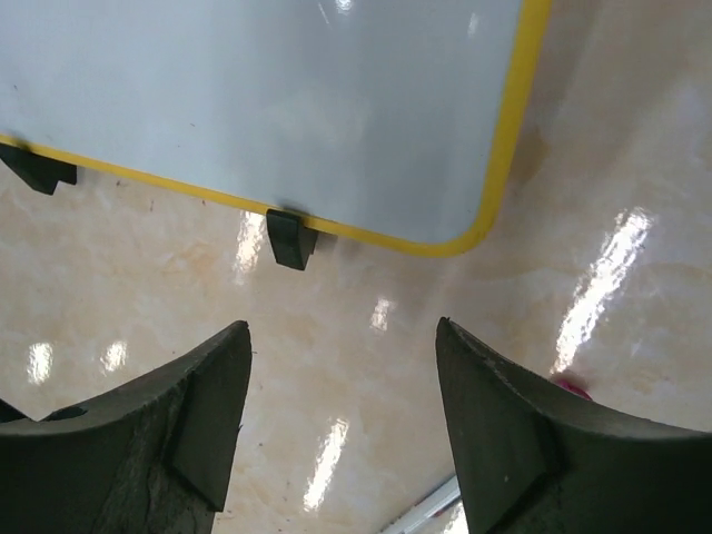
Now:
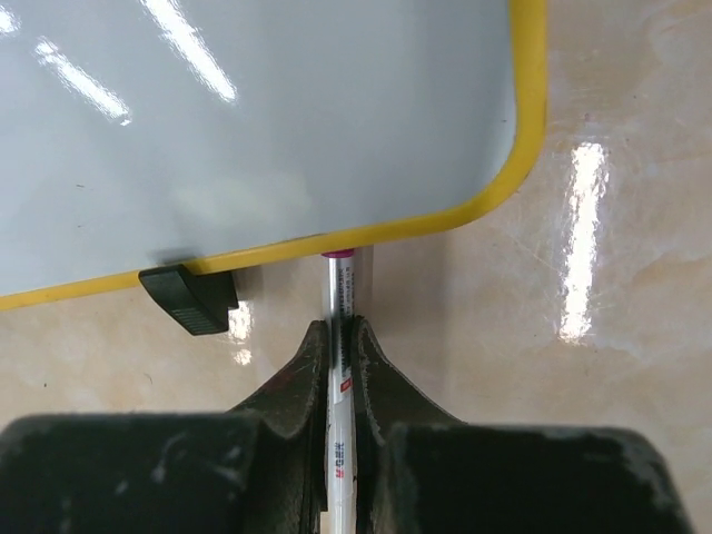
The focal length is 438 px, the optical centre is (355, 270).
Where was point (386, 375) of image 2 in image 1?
on the gripper
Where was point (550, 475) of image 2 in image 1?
on the gripper
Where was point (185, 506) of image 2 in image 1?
out of view
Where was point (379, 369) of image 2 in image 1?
on the gripper
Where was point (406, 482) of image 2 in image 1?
on the gripper
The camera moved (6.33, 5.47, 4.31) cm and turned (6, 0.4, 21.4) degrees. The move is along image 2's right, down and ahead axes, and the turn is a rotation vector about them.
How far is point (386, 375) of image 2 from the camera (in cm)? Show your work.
Match in image 1: it moves with the camera, so can't triangulate
Depth ≈ 9.8 cm
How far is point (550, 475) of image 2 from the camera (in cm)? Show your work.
Match in image 1: it moves with the camera, so can't triangulate
Depth ≈ 3.9 cm
